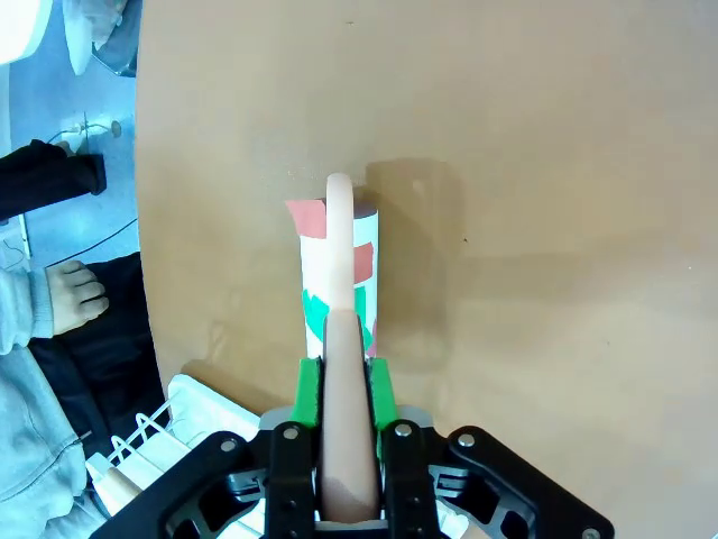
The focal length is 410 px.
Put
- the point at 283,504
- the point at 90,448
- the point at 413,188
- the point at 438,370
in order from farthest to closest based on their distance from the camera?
the point at 90,448 → the point at 438,370 → the point at 413,188 → the point at 283,504

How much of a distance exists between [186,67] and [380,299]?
222 mm

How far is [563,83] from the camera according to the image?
17.1 cm

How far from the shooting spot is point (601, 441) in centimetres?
23.6

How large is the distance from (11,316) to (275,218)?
437 millimetres

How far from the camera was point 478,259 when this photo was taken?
0.228 m

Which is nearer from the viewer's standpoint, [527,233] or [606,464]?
[527,233]

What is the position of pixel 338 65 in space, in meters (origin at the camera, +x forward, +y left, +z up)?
(0.215, 0.013, 0.123)

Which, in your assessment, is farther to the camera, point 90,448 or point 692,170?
point 90,448

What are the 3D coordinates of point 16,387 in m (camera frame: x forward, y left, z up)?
(0.462, 0.546, -0.176)

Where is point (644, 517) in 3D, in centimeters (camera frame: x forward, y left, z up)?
(24.0, -24.3, -20.4)

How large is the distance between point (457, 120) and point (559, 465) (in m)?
0.251

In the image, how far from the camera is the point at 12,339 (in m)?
0.408

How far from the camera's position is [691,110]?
0.474 ft

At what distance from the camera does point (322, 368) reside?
0.465 ft

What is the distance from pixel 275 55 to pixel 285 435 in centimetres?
22.3

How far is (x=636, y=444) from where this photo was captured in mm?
225

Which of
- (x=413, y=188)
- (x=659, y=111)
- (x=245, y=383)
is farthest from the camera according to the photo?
(x=245, y=383)

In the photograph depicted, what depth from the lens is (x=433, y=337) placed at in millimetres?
260

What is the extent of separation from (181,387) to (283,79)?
1.029 ft

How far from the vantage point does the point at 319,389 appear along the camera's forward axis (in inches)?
5.09

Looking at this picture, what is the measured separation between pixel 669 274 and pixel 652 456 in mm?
144

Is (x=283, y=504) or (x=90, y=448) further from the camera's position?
(x=90, y=448)
